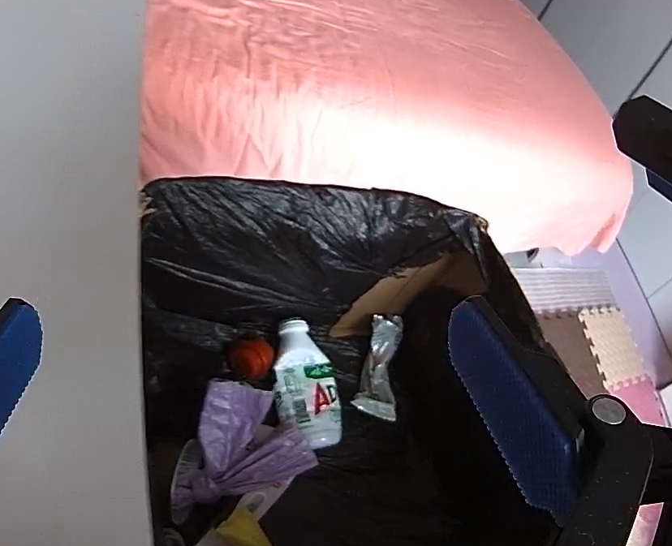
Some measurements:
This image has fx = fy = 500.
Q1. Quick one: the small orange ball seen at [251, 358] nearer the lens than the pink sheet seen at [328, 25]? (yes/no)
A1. Yes

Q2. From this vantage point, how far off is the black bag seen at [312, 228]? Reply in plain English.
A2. From where the picture was taken, the black bag seen at [312, 228] is about 42.3 cm away.

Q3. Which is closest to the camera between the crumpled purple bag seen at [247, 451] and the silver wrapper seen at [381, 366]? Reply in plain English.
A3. Looking at the crumpled purple bag seen at [247, 451] and the silver wrapper seen at [381, 366], the camera sits closer to the crumpled purple bag.

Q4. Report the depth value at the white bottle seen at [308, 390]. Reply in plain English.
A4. Measured from the camera, the white bottle seen at [308, 390] is 50.5 cm away.

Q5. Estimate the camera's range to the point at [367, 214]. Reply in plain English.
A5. The camera is separated from the point at [367, 214] by 43.7 cm.

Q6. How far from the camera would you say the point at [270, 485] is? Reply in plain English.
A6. Relative to the camera, the point at [270, 485] sits at a depth of 44.3 cm.

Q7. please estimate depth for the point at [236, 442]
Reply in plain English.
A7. The point at [236, 442] has a depth from the camera of 42.5 cm.

